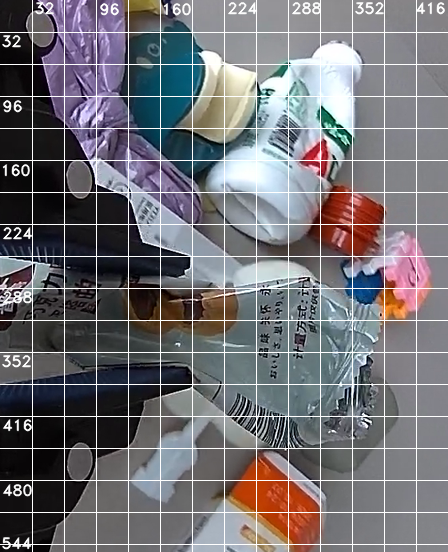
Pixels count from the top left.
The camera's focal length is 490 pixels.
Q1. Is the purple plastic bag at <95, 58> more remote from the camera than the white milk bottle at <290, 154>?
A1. No

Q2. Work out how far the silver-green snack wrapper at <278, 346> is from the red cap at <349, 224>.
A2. Looks like 14.9 cm.

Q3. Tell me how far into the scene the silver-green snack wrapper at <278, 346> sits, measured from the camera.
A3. I'd estimate 12.0 cm.

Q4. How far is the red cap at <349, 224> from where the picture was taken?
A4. Roughly 25.2 cm from the viewpoint.

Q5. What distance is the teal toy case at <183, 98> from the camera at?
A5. 19.4 cm from the camera.

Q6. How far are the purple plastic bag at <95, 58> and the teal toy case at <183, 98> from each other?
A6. It's about 4.2 cm.

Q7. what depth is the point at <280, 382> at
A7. It's about 12.0 cm away.

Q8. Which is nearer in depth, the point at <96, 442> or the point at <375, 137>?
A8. Looks like the point at <96, 442>.

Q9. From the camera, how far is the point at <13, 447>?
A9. I'd say 6.9 cm.

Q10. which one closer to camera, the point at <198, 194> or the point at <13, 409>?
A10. The nearer one is the point at <13, 409>.

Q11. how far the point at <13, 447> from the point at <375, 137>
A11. Close to 33.5 cm.

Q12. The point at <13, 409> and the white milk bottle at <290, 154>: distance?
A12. I'd say 18.3 cm.

